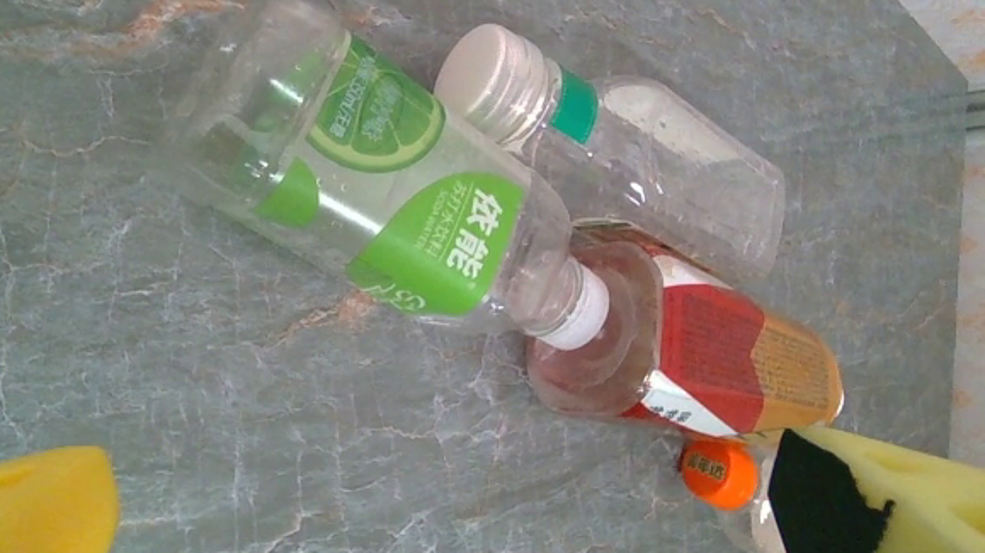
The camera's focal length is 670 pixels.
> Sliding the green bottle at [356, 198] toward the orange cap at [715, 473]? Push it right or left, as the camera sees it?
Right
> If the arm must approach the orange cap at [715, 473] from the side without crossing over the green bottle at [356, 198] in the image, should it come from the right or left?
Right
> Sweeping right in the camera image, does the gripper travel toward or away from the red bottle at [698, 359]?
Toward
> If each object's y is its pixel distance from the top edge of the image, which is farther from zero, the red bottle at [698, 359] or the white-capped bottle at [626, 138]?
The red bottle
